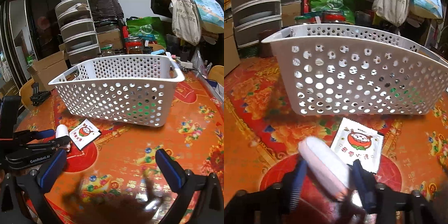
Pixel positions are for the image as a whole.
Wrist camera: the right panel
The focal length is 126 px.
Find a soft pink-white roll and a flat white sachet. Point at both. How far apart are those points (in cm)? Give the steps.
Soft pink-white roll: pixel (325, 165), depth ≈ 12.1 cm
Flat white sachet: pixel (357, 146), depth ≈ 15.6 cm
Gap in the image plane ≈ 4.3 cm
Depth gap = 15.6 - 12.1 = 3.5 cm
Total distance = √(gap in the image plane² + depth gap²) = √(4.3² + 3.5²) = 5.5 cm
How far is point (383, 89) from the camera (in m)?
0.142
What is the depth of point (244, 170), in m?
0.138
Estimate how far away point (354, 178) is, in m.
0.108
